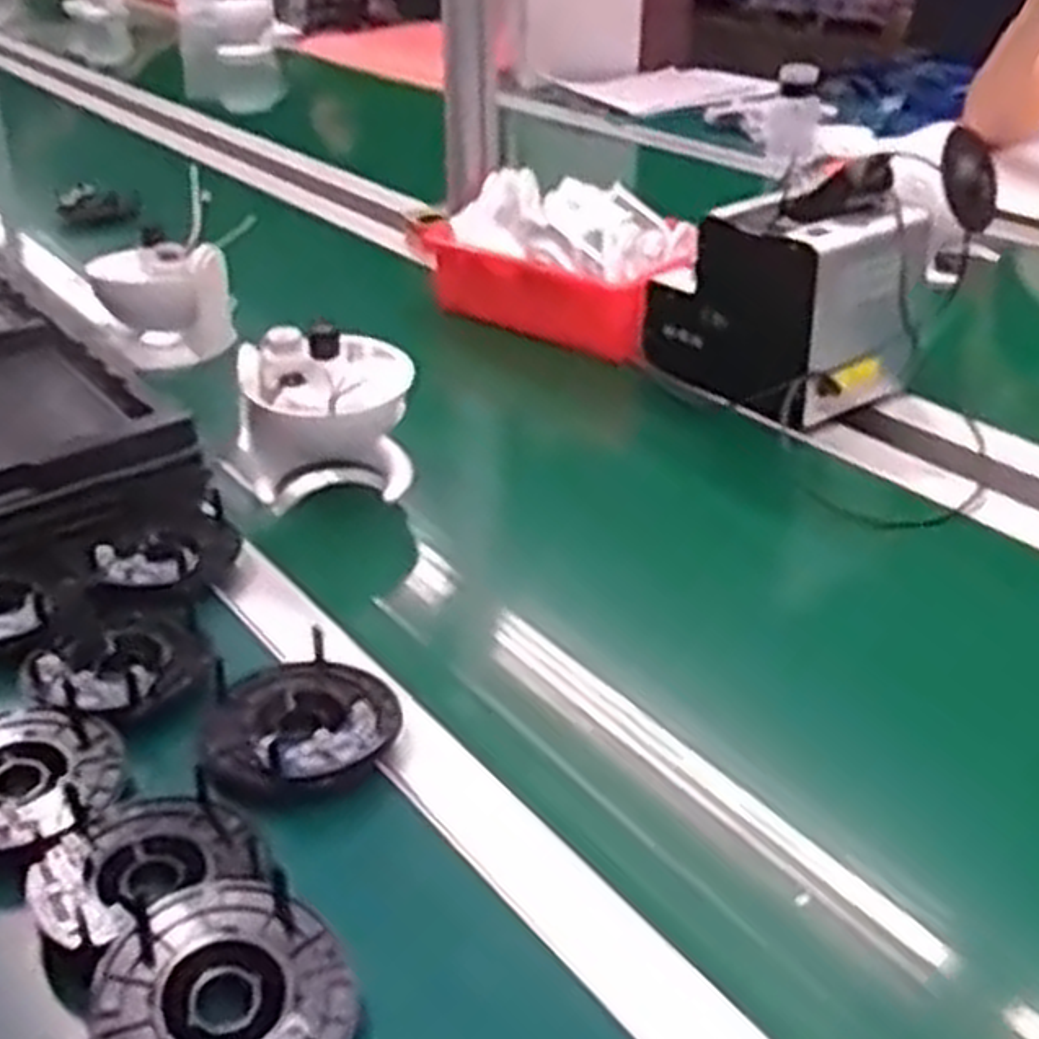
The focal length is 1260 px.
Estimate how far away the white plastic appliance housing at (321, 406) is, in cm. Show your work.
Endpoints: (224, 466), (412, 466)
Real size: about 13.8 cm
Size in the image = 412 - 224 = 188 px
Distance = focal length * real size / size in the image = 1260 * 13.8 / 188 = 92.5 cm
